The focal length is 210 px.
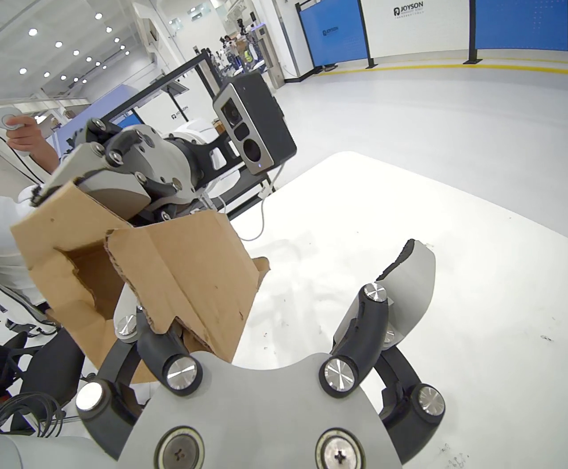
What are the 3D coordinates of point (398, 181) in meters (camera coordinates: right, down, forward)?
(0.280, -0.110, 0.452)

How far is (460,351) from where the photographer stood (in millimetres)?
235

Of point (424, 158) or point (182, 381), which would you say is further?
point (424, 158)

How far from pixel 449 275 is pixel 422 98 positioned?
2332 millimetres

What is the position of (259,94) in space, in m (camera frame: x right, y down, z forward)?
(-0.007, -0.096, 0.148)

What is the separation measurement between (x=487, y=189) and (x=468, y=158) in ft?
0.99

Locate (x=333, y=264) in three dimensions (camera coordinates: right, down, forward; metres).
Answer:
(0.116, 0.060, 0.391)

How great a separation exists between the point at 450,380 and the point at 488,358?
0.166ft

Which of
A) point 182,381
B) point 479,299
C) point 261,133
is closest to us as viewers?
point 182,381

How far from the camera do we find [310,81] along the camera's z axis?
3679 mm

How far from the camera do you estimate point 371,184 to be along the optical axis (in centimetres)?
48.1

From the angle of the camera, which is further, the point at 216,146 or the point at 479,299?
the point at 479,299

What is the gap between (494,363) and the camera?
213 millimetres

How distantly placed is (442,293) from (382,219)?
16.7cm

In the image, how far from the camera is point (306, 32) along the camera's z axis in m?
3.29

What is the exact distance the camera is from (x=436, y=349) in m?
0.25

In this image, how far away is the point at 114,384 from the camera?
0.228 ft

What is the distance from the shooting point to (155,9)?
3.80m

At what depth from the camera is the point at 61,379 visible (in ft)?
2.57

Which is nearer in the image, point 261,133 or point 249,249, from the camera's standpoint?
point 261,133

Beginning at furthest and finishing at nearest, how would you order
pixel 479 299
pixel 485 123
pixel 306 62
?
1. pixel 306 62
2. pixel 485 123
3. pixel 479 299

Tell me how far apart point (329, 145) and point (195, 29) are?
4.43m

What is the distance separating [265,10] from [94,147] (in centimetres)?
466.5
